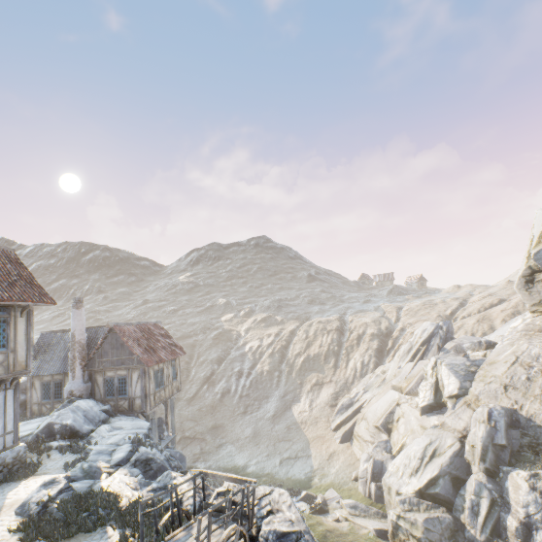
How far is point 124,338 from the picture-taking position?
2071 cm

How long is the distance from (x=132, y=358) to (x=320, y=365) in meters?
33.1

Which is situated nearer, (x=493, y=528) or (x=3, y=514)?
(x=3, y=514)

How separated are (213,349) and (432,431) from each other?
40.9 metres

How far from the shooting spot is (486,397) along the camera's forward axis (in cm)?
2233

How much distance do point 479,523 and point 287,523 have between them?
16.3 metres

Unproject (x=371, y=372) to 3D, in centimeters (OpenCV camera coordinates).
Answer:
(1356, 1394, 4232)

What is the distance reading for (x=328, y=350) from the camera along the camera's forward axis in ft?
166

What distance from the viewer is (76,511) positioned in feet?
28.4

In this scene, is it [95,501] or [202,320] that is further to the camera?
[202,320]

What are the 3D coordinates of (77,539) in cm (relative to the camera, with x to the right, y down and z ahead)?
(-516, 717, 794)

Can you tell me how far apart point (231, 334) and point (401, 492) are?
46109 mm

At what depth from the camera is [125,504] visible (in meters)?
9.30

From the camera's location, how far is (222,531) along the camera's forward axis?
667 cm

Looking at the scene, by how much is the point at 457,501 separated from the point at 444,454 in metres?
3.02

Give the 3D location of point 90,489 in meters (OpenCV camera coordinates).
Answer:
(-6.10, 7.41, 10.15)

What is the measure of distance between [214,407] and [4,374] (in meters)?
33.7

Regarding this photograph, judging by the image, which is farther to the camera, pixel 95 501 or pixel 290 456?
pixel 290 456

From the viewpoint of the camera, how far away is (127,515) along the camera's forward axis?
28.3 feet

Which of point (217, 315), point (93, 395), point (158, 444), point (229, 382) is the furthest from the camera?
point (217, 315)

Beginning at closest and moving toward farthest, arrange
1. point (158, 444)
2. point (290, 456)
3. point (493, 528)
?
point (158, 444) → point (493, 528) → point (290, 456)

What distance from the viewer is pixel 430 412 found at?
2597cm

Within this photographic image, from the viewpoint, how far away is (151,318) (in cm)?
7661
